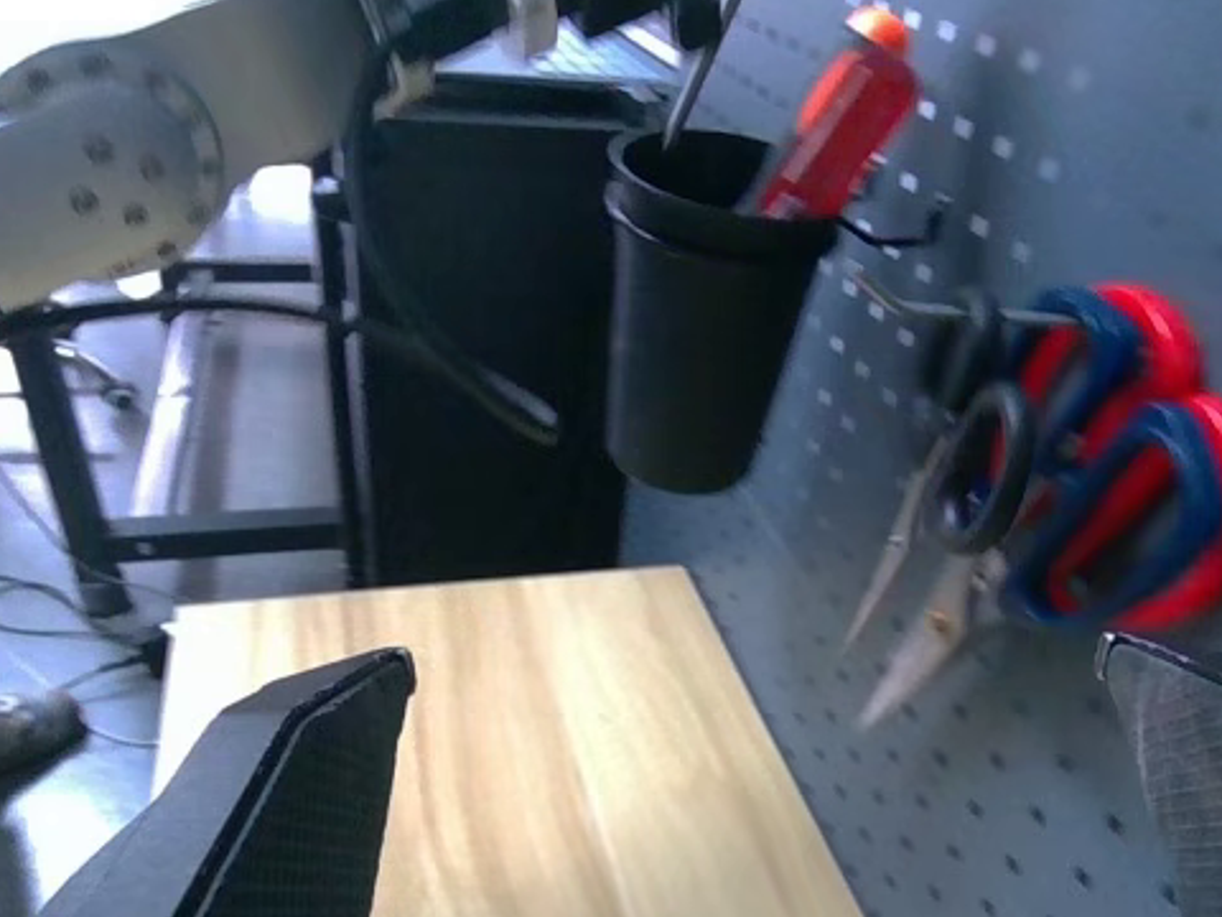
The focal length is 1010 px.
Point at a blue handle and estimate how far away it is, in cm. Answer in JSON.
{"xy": [1164, 426], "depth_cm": 22.1}
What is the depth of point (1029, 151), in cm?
28.5
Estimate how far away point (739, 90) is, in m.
0.467
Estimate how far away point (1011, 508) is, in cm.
26.2
